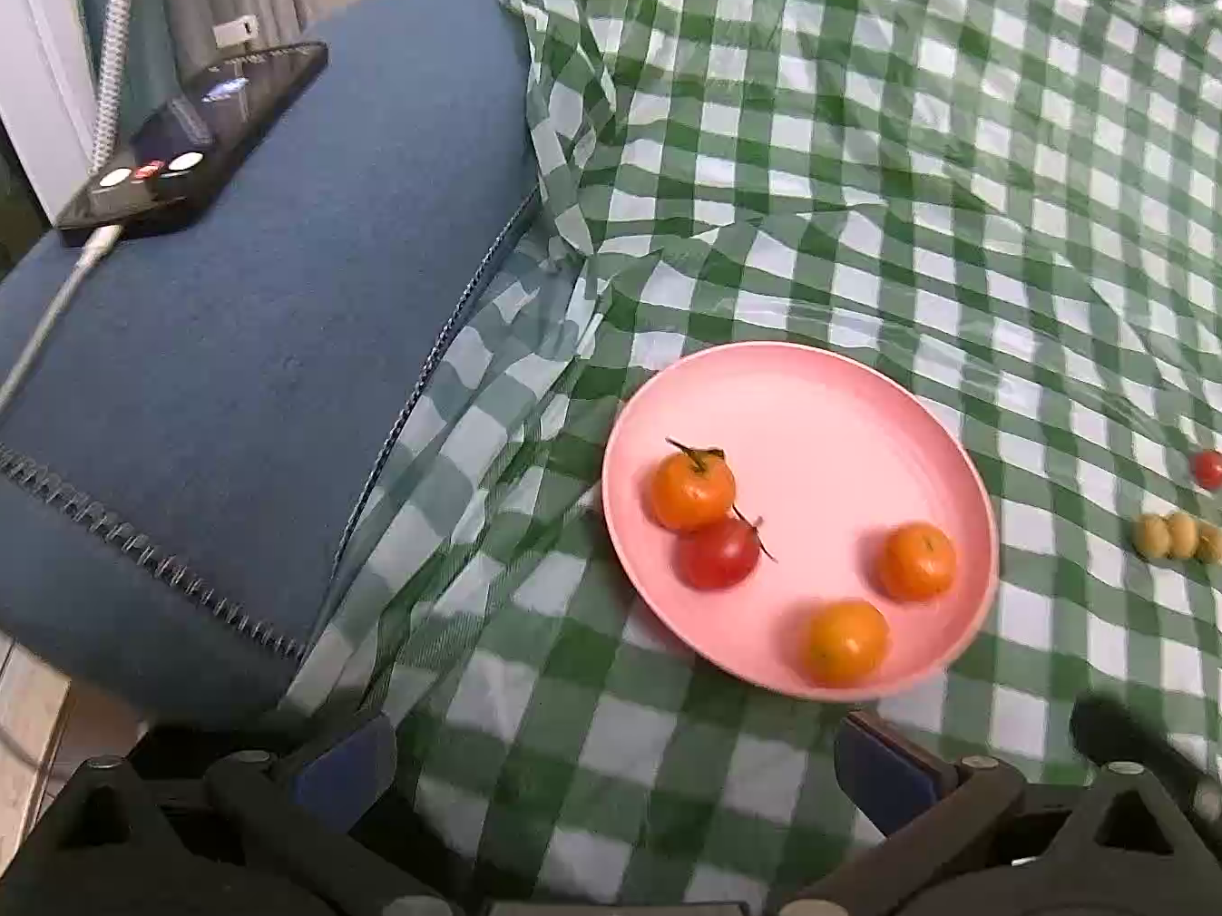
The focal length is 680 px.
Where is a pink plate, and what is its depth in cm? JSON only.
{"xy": [828, 439], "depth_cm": 34.3}
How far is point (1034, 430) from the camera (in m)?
0.371
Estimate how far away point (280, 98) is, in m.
0.222
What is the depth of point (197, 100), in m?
0.218
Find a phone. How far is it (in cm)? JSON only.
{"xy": [193, 144], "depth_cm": 19.7}
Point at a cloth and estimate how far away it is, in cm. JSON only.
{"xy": [1001, 176], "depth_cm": 44.1}
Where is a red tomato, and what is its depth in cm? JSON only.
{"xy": [719, 554], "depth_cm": 28.8}
